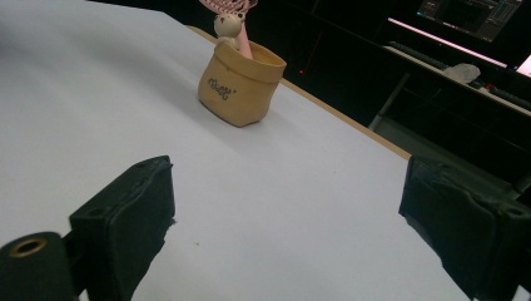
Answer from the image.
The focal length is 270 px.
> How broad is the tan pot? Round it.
8 cm
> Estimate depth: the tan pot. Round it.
27 cm
